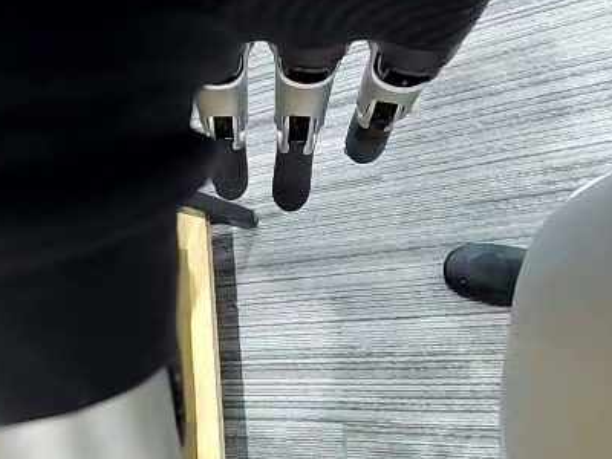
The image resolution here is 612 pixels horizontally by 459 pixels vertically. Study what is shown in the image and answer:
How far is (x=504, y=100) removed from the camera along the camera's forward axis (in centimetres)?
56.5

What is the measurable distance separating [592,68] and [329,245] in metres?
0.358

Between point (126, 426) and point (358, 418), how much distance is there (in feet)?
1.900

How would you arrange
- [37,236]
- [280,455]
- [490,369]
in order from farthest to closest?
[280,455] > [490,369] > [37,236]

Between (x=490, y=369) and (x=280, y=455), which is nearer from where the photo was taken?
(x=490, y=369)

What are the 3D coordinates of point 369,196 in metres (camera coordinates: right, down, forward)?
(0.081, -0.043, 0.607)

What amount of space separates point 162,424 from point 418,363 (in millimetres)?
547

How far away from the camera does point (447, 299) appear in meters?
0.569

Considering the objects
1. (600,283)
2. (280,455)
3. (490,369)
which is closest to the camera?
(600,283)

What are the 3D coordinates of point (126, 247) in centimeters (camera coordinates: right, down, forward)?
(-2.2, 0.2, 5.4)

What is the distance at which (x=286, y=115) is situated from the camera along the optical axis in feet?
0.431

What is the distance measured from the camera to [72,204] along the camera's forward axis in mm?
47

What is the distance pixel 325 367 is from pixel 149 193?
1.940 ft

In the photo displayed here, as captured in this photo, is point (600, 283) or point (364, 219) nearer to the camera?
point (600, 283)

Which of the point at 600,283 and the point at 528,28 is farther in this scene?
the point at 528,28

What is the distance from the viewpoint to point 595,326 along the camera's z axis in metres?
0.171

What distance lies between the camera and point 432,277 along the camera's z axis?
576mm

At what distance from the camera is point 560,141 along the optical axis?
543mm

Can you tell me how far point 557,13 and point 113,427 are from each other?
0.648 meters

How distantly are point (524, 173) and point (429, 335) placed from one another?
21.7cm

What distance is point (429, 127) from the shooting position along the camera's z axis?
1.932ft

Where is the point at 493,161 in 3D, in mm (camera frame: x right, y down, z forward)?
(218, -80, 562)

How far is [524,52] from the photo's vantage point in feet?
1.846
